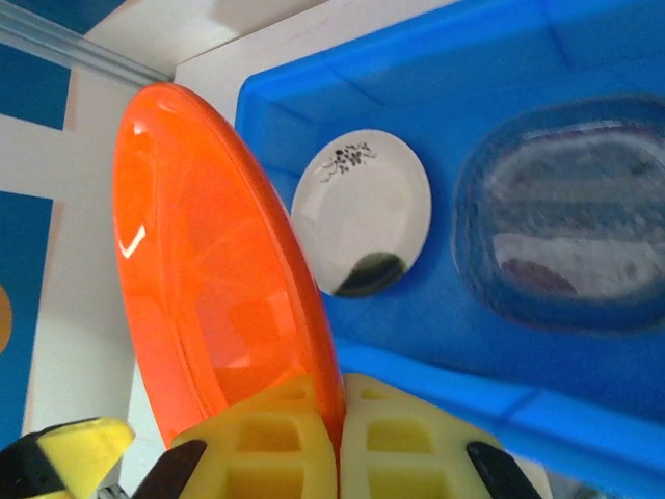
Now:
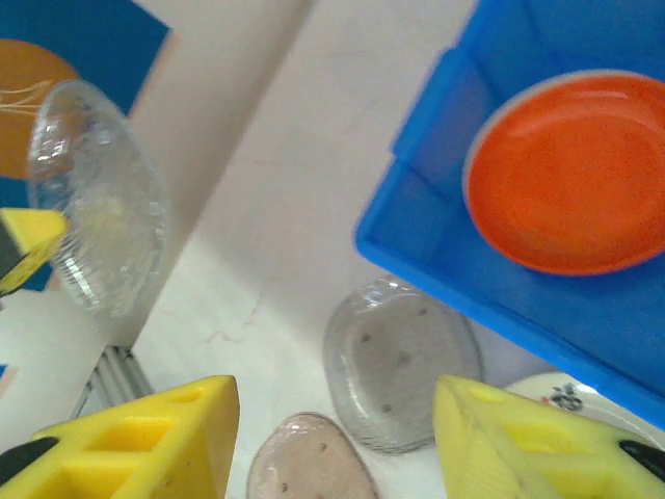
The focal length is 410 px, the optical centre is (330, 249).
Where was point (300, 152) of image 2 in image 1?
hidden
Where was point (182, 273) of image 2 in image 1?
[138, 397]
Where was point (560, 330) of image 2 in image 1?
[393, 343]
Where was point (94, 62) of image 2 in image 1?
out of view
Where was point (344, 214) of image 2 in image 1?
hidden
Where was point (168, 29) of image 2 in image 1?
[50, 200]
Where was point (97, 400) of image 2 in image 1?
out of view
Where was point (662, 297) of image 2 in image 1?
[442, 293]
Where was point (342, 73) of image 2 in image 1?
hidden
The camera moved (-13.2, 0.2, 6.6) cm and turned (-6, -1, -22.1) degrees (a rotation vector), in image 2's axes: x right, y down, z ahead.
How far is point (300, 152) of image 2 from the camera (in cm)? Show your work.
Match in image 1: hidden, so can't triangulate
Estimated depth ≈ 51.8 cm
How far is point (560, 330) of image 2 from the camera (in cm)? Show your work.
Match in image 1: (393, 343)
Lens distortion: small
With the camera's turn undone = (393, 343) rotated by (6, 1, 22.1) degrees = (368, 318)
Parallax in x = 368 - 560 = -192 px
Pixels from centre = 368 - 330 = 38 px
Depth = (focal length * move right - pixels from centre * move ahead) / parallax = (410 * (-13.2) - 38 * 6.6) / (-192) = (-5412 - 250.8) / (-192) = -5662.8 / (-192) = 29.5 cm
